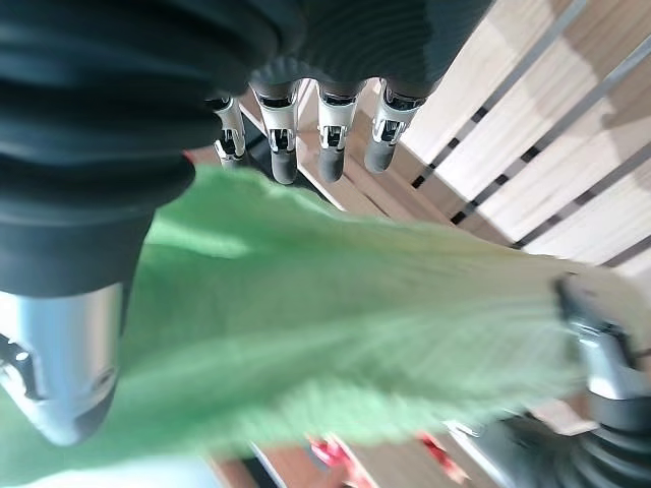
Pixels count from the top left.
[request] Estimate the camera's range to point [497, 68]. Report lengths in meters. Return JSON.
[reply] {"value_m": 0.423}
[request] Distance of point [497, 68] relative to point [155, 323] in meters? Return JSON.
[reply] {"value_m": 0.509}
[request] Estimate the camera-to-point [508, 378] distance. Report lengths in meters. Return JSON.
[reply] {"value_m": 0.170}
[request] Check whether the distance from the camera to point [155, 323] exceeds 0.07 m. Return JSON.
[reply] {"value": true}
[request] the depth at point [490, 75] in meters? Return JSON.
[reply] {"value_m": 0.431}
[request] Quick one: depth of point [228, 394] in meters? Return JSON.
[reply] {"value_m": 0.120}
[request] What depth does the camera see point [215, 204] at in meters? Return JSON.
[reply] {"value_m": 0.134}
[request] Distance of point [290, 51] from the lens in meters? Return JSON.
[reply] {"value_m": 0.065}
